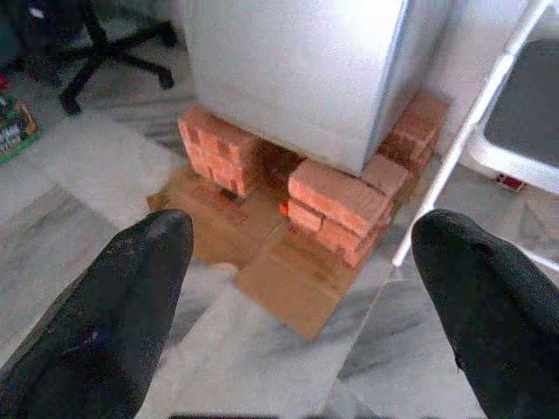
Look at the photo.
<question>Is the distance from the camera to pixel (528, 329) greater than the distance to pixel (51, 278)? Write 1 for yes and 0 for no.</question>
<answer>0</answer>
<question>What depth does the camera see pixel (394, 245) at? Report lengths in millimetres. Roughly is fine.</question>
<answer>It's about 890mm away.</answer>
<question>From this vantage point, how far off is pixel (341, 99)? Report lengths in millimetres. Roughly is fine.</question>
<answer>I'd say 626mm.</answer>
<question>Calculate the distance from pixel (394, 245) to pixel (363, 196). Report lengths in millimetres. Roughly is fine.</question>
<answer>It's about 219mm.</answer>
